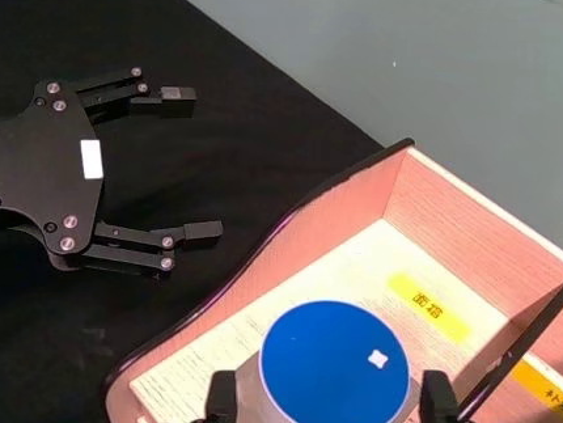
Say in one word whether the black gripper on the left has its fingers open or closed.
Open
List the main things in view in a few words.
Robot gripper, wooden box, yellow labels, blue-topped round container
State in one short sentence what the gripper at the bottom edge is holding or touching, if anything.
It appears to be holding a round container with a blue top.
Which one is more in the foreground, the point @ 334,379 or the spot at 532,383?
point @ 334,379
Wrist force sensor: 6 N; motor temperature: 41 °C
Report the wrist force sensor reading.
6 N
